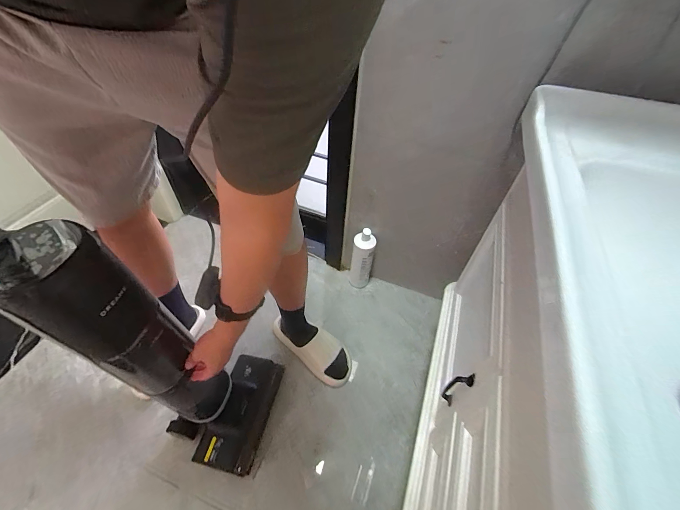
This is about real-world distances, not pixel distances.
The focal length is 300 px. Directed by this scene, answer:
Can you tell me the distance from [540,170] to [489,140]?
37.8 cm

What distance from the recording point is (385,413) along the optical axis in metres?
0.883

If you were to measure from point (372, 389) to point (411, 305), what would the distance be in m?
0.338

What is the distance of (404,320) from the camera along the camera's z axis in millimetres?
1069

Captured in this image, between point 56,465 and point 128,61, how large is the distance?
3.299 feet

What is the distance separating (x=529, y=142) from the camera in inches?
16.81

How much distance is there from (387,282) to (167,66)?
0.950 m

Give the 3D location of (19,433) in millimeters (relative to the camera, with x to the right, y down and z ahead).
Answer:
(-870, 484, 824)

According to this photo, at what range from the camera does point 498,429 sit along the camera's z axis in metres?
0.315

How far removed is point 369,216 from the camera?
3.174ft

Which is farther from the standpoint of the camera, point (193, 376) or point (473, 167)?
point (473, 167)

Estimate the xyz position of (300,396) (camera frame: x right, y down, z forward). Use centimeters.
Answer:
(-11.7, 41.9, 89.7)

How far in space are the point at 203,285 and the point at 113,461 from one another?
0.681 meters

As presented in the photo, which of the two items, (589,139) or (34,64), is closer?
(34,64)

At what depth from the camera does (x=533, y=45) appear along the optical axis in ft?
1.796

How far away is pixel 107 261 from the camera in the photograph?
428 mm

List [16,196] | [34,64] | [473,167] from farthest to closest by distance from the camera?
[16,196]
[473,167]
[34,64]

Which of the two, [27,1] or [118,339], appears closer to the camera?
[27,1]

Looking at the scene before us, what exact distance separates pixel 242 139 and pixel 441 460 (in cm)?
53.0

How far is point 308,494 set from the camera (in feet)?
2.521

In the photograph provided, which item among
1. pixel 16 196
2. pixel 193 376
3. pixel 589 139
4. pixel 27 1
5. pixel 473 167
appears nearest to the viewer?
pixel 27 1

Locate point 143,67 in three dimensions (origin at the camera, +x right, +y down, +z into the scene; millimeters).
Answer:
(-253, -242, 392)

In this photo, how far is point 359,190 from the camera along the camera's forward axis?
91.3 cm
